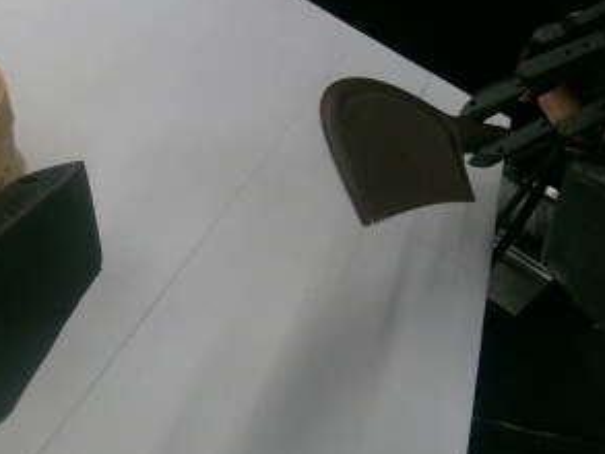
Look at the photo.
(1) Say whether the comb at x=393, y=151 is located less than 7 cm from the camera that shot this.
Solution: no
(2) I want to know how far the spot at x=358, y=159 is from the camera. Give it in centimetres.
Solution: about 13.6 cm
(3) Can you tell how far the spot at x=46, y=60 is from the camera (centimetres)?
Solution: about 31.5 cm
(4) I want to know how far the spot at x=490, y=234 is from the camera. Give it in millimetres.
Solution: about 393 mm
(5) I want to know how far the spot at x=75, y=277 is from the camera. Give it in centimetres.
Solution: about 7.8 cm
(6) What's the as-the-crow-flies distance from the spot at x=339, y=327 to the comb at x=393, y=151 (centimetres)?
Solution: about 15.6 cm
